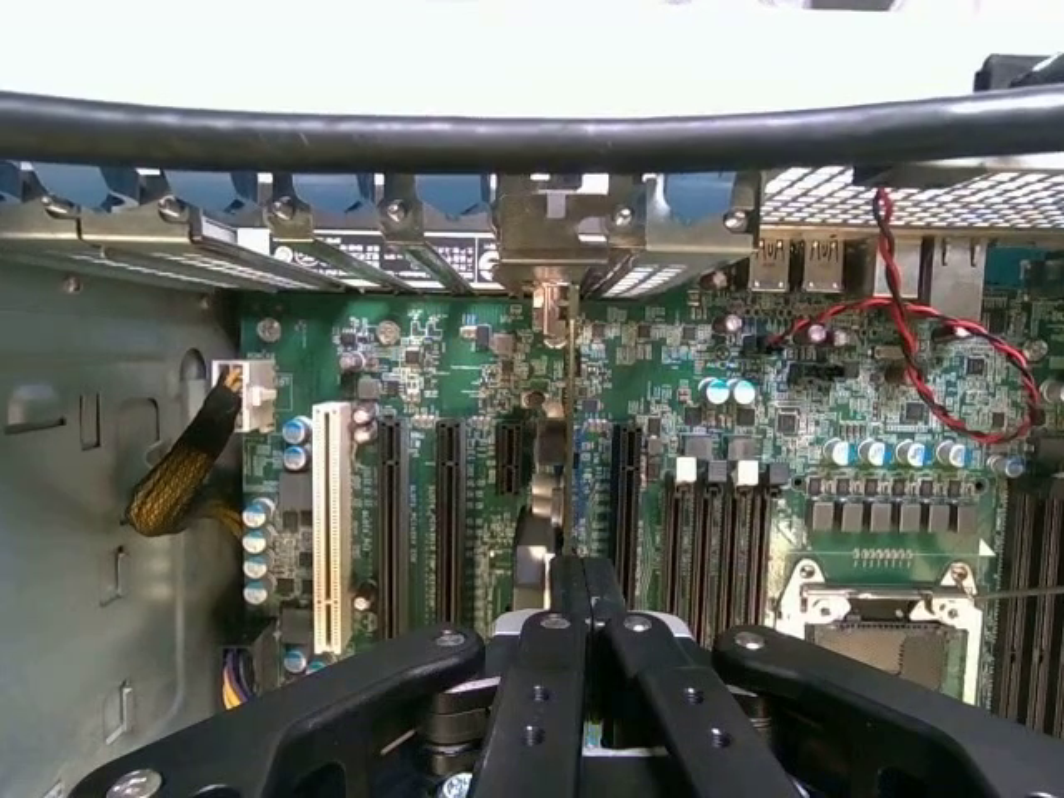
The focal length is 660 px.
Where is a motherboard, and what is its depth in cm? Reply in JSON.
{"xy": [755, 482], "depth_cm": 21.4}
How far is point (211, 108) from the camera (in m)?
0.072
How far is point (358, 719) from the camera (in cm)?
9.0
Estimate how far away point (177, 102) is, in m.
0.074
